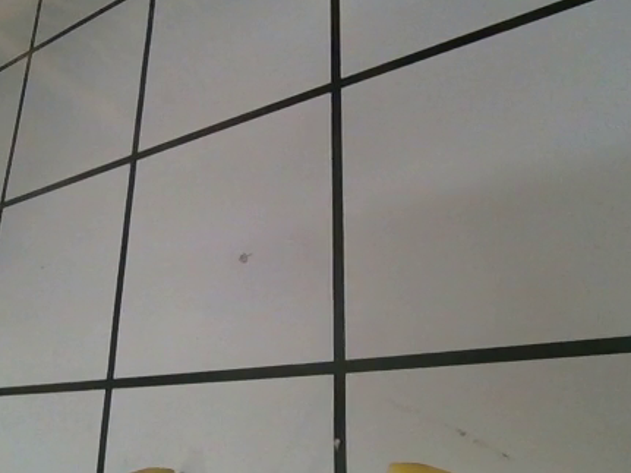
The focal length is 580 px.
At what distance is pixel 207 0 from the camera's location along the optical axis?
0.874 feet

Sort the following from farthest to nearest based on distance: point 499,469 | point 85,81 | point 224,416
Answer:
point 85,81, point 224,416, point 499,469

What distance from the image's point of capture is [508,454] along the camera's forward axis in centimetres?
14.3

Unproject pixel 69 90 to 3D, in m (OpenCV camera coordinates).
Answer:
(-0.130, -0.077, 0.302)

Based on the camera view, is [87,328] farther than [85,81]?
No

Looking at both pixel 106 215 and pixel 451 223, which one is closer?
pixel 451 223

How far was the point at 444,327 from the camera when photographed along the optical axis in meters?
0.16

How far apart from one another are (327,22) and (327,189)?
6.9cm

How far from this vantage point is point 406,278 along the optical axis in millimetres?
173

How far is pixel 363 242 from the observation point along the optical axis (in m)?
0.18

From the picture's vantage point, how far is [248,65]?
0.24 m

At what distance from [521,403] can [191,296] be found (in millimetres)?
119

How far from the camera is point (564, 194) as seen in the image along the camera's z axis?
160 millimetres

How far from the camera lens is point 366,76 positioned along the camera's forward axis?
0.21 m

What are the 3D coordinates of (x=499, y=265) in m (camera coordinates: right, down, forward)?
(0.050, 0.008, 0.161)

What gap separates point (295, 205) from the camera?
20.2 centimetres

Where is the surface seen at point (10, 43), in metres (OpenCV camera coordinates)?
(-0.190, -0.121, 0.354)

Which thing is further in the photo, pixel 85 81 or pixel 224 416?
pixel 85 81

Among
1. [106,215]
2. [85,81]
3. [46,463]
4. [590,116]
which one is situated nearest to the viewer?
[590,116]

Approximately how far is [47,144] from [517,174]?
236 millimetres

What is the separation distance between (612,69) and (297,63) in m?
0.11

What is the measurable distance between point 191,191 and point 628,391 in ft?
0.54

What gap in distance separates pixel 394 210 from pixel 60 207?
0.564ft
